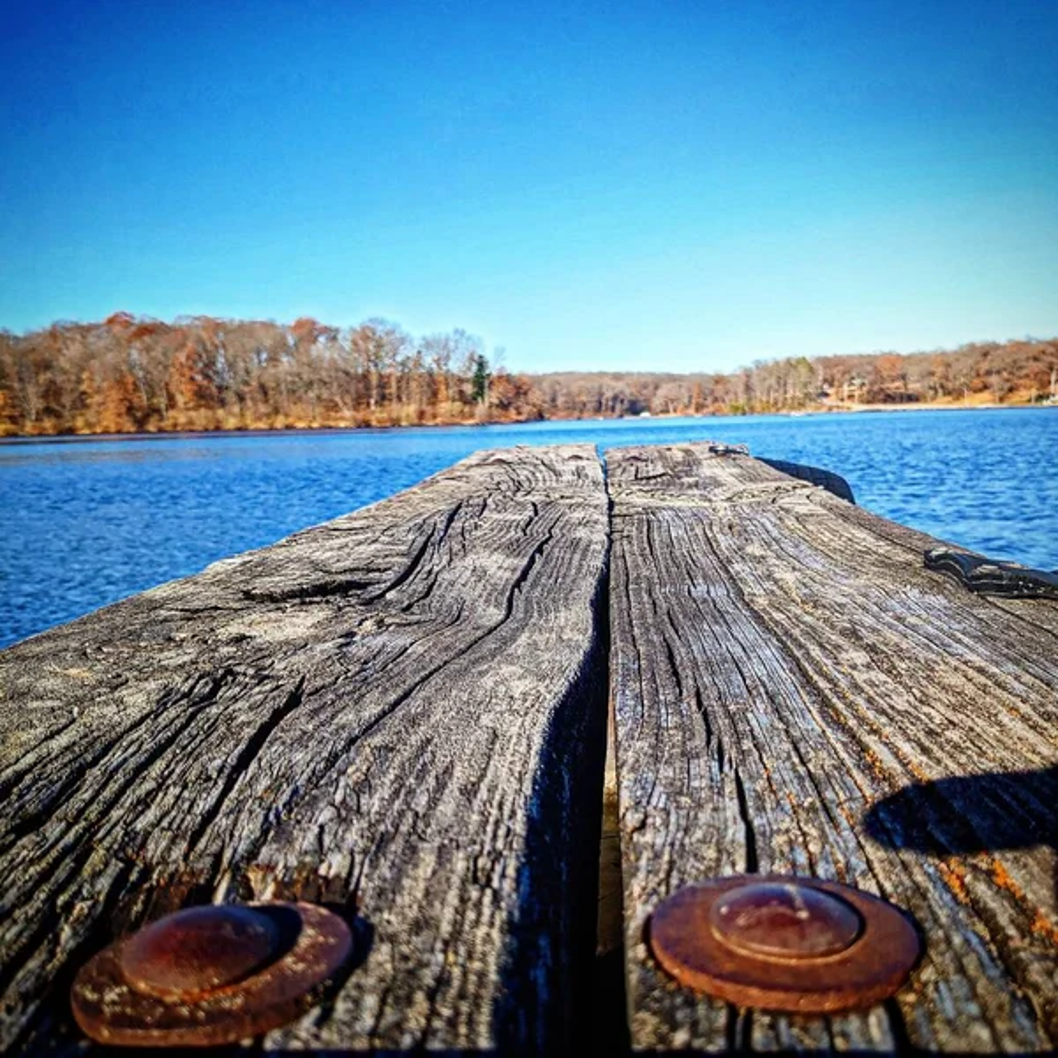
Question: Tell me how far it is between the rusted metal bolt at (208, 974) and the spot at (212, 856).
Answer: They're about 5 cm apart.

Question: Roughly how far is the spot at (528, 908) from the spot at (879, 854) in the actual scene?
Answer: Estimated: 7 cm.

Question: camera to the rusted metal bolt at (208, 974) distance pls
Answer: Maybe 16 cm.

Question: Say the depth of the spot at (1035, 852).
Answer: It's about 19 cm away.

Question: Please tell me the depth of the spot at (528, 908) as seen from the camera.
Answer: Maybe 18 cm.

